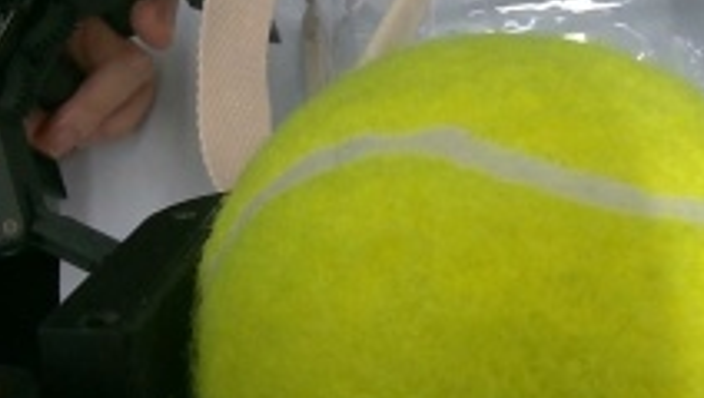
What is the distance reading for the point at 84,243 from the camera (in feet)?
0.831

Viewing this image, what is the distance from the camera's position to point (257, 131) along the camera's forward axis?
0.207 m

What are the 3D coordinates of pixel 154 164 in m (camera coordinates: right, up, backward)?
(-0.096, 0.016, -0.370)

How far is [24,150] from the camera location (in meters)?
0.274

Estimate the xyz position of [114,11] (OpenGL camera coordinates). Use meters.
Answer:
(-0.090, 0.071, -0.294)

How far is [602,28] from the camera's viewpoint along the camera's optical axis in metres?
0.352

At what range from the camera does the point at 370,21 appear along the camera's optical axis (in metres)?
0.370

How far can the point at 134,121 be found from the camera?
1.155 feet

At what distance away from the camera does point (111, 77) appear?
0.325 m

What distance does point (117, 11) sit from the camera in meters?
0.295

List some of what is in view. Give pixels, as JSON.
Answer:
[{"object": "tennis ball", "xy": [509, 339]}]
